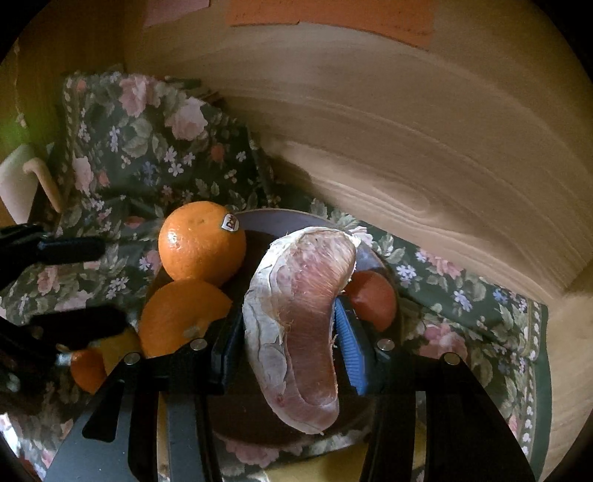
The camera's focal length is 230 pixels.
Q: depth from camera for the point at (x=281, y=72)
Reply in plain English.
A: The point at (x=281, y=72) is at a depth of 7.2 inches.
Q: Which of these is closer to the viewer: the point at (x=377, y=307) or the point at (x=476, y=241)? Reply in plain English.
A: For the point at (x=377, y=307) versus the point at (x=476, y=241), closer to the camera is the point at (x=377, y=307).
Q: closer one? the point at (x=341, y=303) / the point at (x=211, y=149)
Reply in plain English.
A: For the point at (x=341, y=303) versus the point at (x=211, y=149), closer to the camera is the point at (x=341, y=303).
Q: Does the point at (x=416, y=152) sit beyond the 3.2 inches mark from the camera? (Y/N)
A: Y
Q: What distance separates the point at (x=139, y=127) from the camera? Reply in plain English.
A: Relative to the camera, the point at (x=139, y=127) sits at a depth of 6.5 inches.
